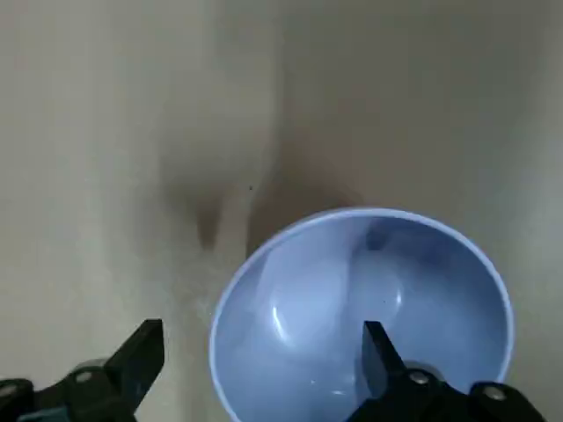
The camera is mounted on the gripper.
Left/right offset of the purple bowl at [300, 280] with respect to the end effector?
Answer:
Right by 1.7 centimeters
Compute the distance along the gripper's forward axis from the finger tips to the purple bowl.
Answer:
3.4 centimeters
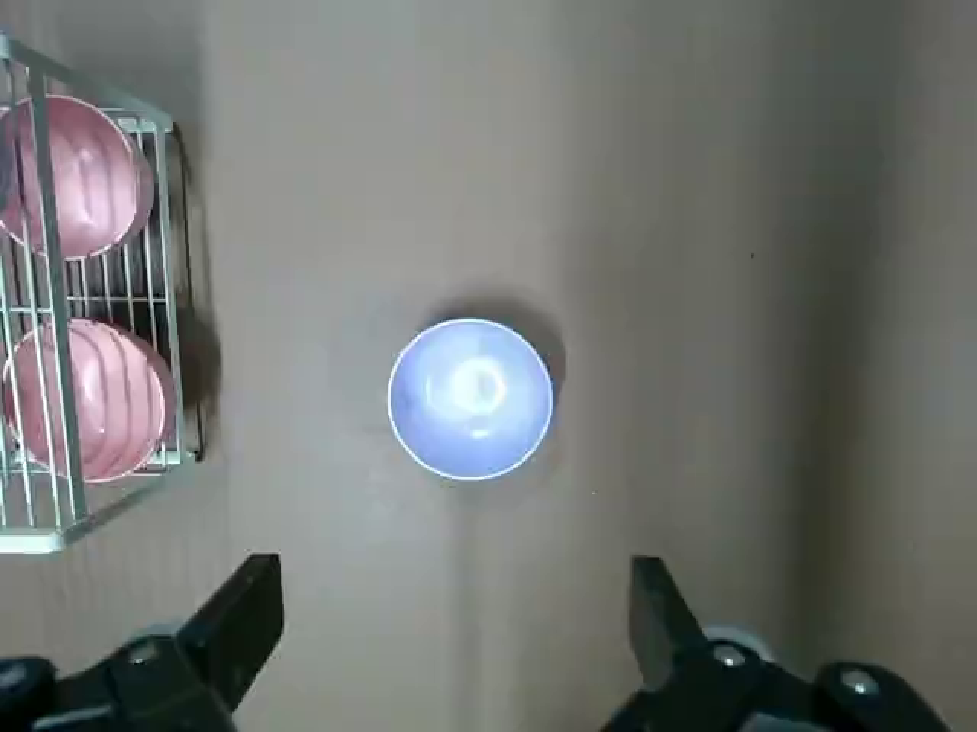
Compute the distance along the gripper's forward axis from the finger tips to the purple bowl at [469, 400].
Answer:
38.1 centimeters
